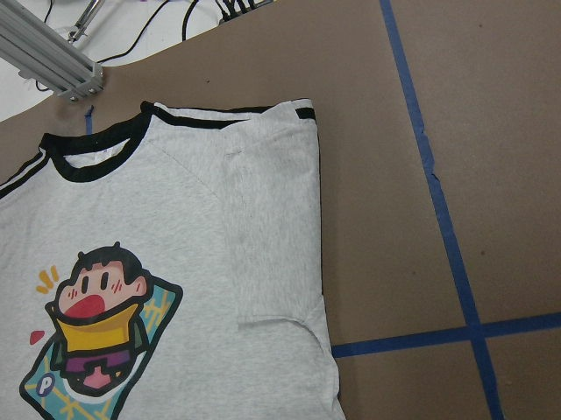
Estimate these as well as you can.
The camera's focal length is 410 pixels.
What's the distance from my viewpoint to the spot at pixel (46, 114)? Answer: about 588 millimetres
hey which is further back, the spot at pixel (26, 357) or the spot at pixel (315, 376) Answer: the spot at pixel (26, 357)
Estimate the camera's range to the spot at pixel (479, 120). Answer: about 353 millimetres
What's the z-distance of the spot at pixel (307, 94) from the camera? Answer: about 430 millimetres
The spot at pixel (278, 147) or the spot at pixel (411, 215): which one is nearer the camera? Answer: the spot at pixel (411, 215)
